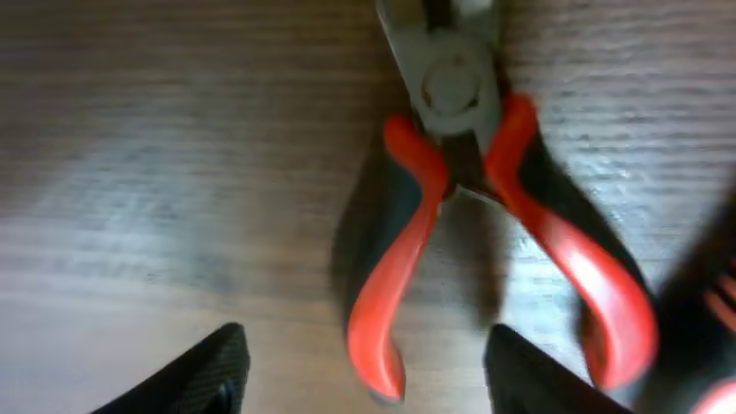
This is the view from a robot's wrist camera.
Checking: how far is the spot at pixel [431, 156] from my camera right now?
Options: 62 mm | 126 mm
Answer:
62 mm
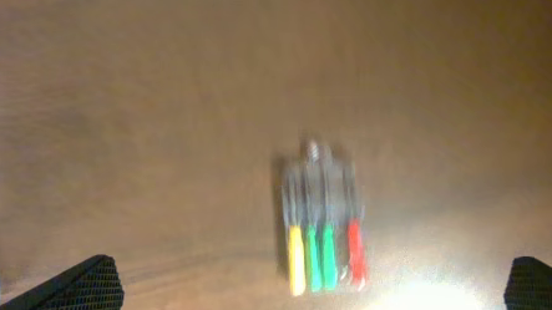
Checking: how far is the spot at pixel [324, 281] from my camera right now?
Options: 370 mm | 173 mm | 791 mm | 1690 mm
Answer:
370 mm
